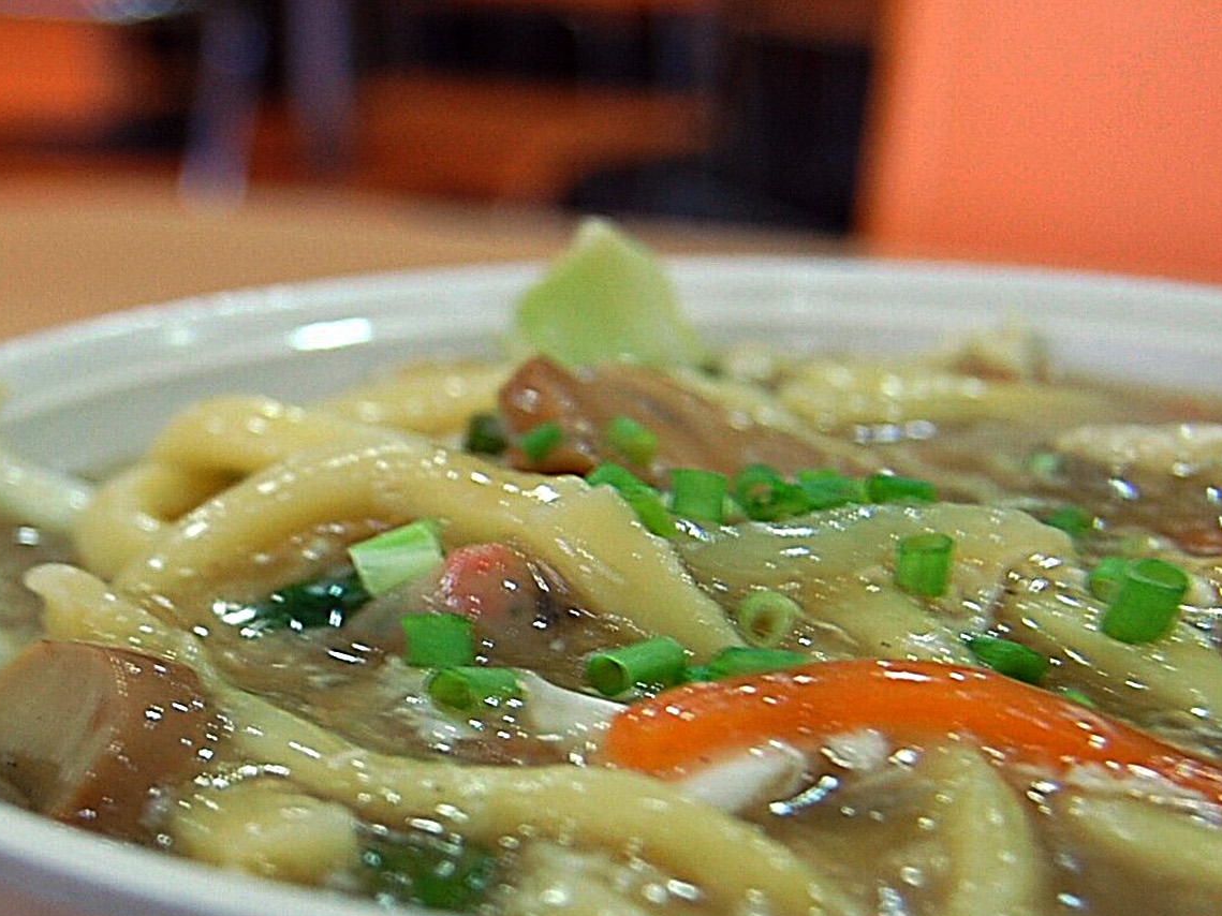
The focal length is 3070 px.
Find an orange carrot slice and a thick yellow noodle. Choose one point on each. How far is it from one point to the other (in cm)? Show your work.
Orange carrot slice: pixel (978, 721), depth ≈ 22.9 cm
Thick yellow noodle: pixel (465, 512), depth ≈ 26.4 cm
Difference across the image ≈ 4.0 cm
Depth difference = 26.4 − 22.9 = 3.5 cm
Total distance = √(difference across the image² + depth difference²) = √(4.0² + 3.5²) = 5.3 cm
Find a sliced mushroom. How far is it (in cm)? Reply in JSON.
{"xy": [89, 730], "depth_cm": 23.2}
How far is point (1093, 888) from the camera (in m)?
0.22
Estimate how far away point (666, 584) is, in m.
0.25
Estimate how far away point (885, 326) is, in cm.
32.8
